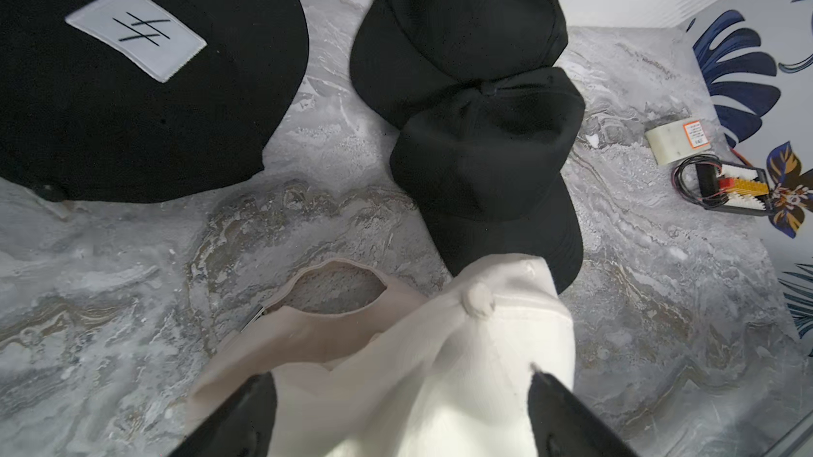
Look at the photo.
distance from camera to the black brim located at (542, 234)?
13.0 inches
Along the approach direction, how far must the gripper still advance to reach the small white tag located at (124, 20)?
5.8 inches
Distance and direction, both horizontal and vertical, from the gripper's aim to the small white tag located at (124, 20)?
Left by 6.2 inches; up by 3.7 inches
